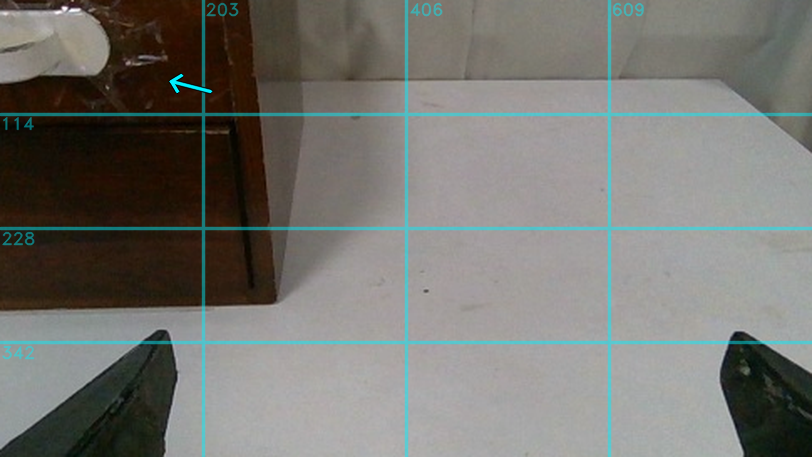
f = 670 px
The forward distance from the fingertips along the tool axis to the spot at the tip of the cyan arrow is 22.4 cm.
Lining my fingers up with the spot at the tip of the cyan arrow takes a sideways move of 10.8 cm left.
